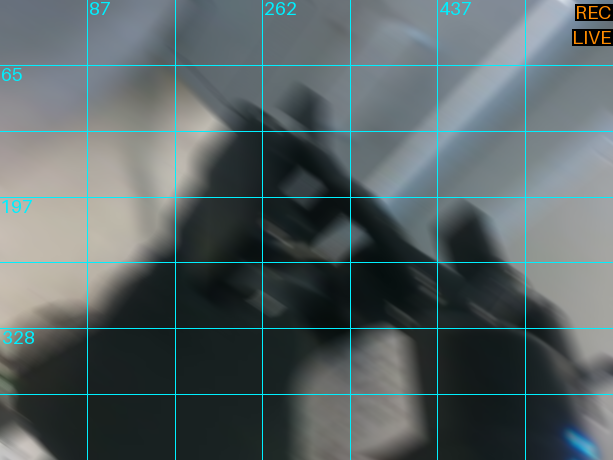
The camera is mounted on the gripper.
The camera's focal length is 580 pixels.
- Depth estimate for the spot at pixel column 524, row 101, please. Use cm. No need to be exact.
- 43cm
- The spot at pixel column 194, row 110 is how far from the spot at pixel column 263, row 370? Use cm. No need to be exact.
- 67cm
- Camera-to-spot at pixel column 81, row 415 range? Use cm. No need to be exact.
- 107cm
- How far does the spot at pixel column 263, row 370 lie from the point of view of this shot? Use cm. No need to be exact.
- 123cm
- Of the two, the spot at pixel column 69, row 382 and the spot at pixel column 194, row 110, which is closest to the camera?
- the spot at pixel column 194, row 110
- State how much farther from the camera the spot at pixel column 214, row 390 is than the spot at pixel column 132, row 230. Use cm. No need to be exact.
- 28cm
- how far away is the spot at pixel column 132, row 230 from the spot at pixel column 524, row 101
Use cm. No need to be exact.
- 64cm
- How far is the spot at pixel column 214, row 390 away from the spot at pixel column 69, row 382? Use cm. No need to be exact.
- 27cm
